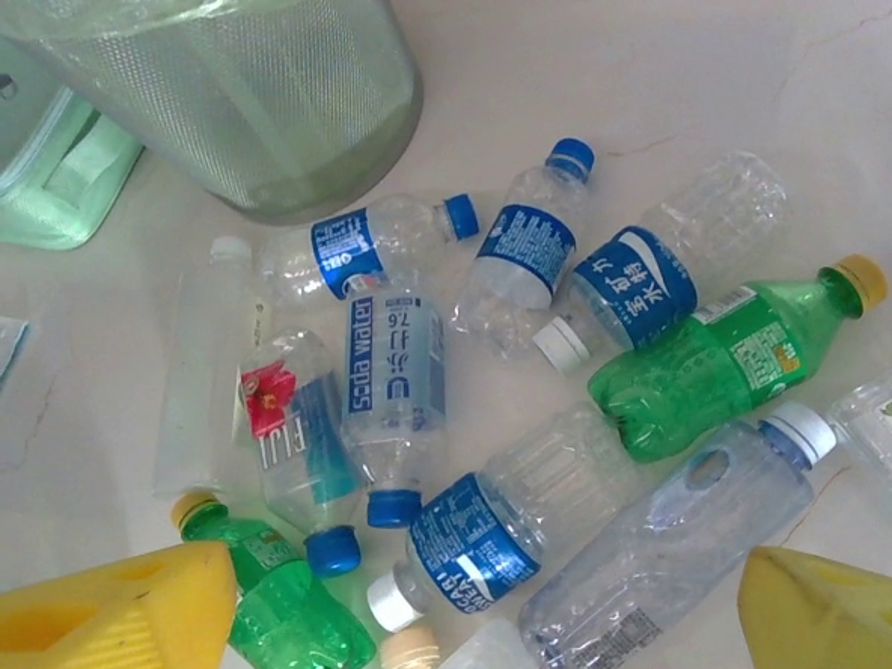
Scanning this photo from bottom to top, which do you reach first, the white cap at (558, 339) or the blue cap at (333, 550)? the blue cap
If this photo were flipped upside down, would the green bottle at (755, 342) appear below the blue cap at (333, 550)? yes
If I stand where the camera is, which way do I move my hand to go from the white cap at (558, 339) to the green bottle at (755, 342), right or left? right
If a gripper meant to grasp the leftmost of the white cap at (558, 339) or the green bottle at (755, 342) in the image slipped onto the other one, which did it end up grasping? the green bottle
